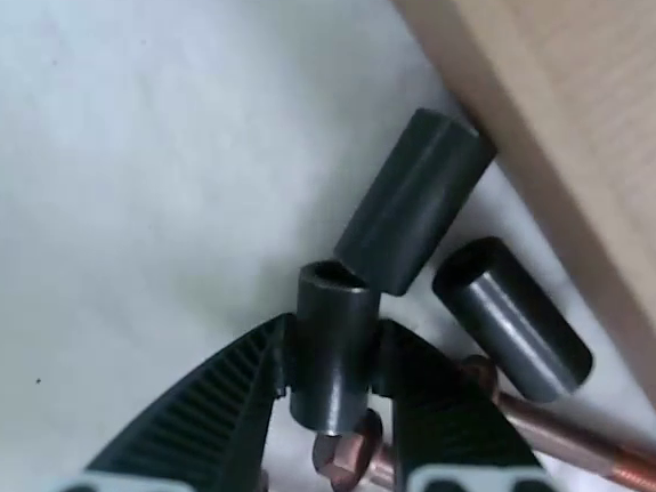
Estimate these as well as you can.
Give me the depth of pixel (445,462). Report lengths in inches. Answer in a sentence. Pixel (445,462) appears at a camera distance of 3.1 inches.
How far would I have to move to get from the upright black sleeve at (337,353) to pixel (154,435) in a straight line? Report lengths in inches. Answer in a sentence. The real-world distance between the upright black sleeve at (337,353) and pixel (154,435) is approximately 1.5 inches.
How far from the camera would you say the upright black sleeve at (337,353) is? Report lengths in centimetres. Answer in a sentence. In camera coordinates, the upright black sleeve at (337,353) has a depth of 10.9 centimetres.
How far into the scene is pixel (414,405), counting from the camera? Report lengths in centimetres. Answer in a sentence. Looking through the camera, pixel (414,405) is about 9.1 centimetres away.
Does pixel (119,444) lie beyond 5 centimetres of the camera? Yes
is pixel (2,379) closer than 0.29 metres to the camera Yes
